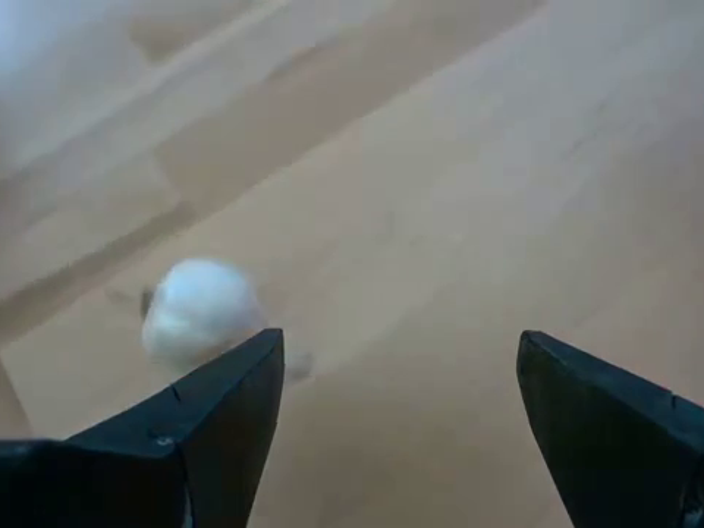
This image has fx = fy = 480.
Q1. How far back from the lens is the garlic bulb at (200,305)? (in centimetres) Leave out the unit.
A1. 17.4

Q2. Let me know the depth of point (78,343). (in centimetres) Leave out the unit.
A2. 21.1

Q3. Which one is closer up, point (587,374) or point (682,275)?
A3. point (587,374)

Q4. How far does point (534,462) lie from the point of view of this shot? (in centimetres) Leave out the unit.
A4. 19.3

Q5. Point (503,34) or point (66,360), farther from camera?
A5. point (503,34)

